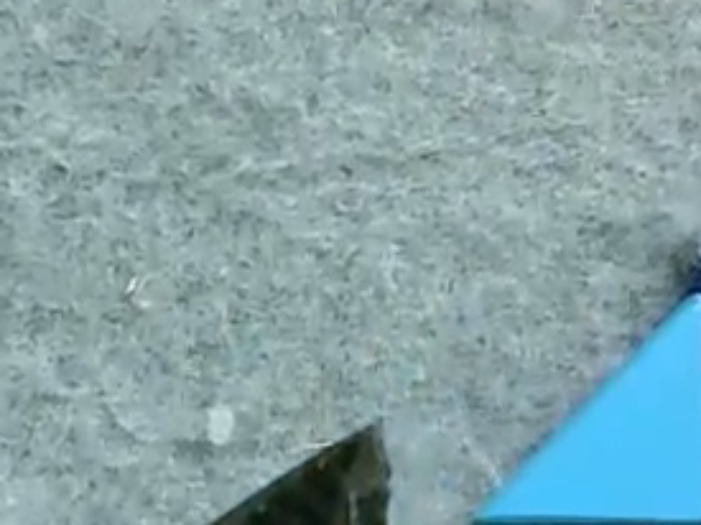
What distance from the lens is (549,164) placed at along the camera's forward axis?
18.1 centimetres

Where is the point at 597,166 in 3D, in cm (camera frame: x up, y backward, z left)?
(1.5, -18.0, -3.9)

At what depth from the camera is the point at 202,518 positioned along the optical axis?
178 millimetres

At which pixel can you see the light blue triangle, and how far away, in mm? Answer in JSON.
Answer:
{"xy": [630, 447], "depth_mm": 167}

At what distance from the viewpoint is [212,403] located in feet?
0.589

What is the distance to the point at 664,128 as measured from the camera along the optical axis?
18.0 centimetres

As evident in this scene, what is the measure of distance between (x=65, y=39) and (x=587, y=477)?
0.106m

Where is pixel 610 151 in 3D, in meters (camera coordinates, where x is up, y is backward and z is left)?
(0.018, -0.181, -0.041)

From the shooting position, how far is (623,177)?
0.180 metres

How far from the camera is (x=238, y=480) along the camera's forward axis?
17.8 cm

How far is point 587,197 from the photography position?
180 millimetres

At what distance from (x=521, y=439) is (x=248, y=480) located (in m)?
0.042

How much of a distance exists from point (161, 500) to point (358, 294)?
0.043 metres

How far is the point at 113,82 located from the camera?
0.187 m

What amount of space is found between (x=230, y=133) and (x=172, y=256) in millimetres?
21
